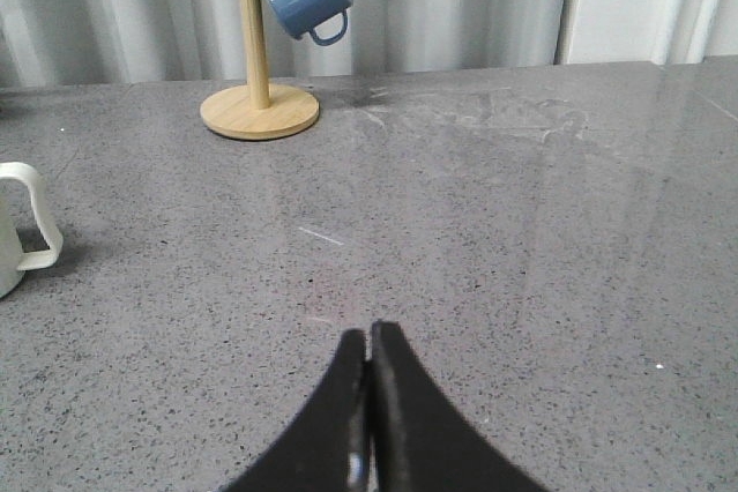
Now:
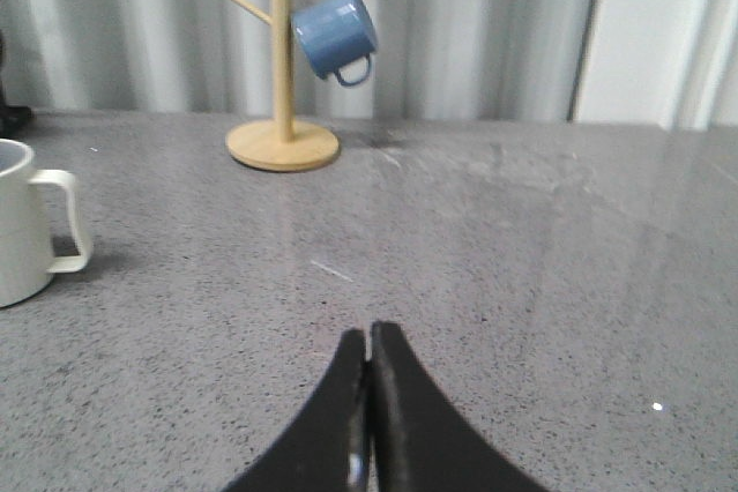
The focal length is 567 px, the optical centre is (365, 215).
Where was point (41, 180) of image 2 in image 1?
[1, 175]
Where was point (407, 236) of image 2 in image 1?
[394, 201]
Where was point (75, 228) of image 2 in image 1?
[40, 222]
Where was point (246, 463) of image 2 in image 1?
[237, 464]
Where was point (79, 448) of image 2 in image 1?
[61, 462]
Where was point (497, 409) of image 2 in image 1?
[495, 382]
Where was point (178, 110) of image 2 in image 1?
[151, 80]
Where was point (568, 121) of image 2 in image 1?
[557, 65]
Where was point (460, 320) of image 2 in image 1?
[452, 288]
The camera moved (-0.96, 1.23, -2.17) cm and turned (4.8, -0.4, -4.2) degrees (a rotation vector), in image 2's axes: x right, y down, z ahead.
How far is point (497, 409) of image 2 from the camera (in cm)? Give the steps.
Same point in image 1: (495, 382)
Lens distortion: small
Corrected for the turn = (495, 382) rotated by (-4.8, 0.4, 4.2) degrees = (488, 445)
Disparity in y = 445 - 409 = 36 px
Pixels from centre = 445 - 215 = 230 px
Depth = (focal length * move down - pixels from centre * move ahead) / disparity = (567 * 1.23 - 230 * (-2.17)) / 36 = (697.41 - (-499.1)) / 36 = 1196.51 / 36 = 33.2 cm
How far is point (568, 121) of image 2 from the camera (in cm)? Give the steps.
Same point in image 1: (557, 65)
Lens distortion: small
Corrected for the turn = (557, 65) rotated by (-4.8, 0.4, 4.2) degrees = (567, 129)
Disparity in y = 129 - 121 = 8 px, too small to triangulate
Depth ≈ 79.4 cm
